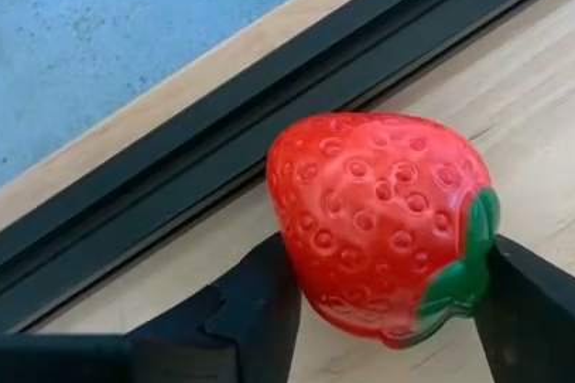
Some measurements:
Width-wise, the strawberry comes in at 40 millimeters.
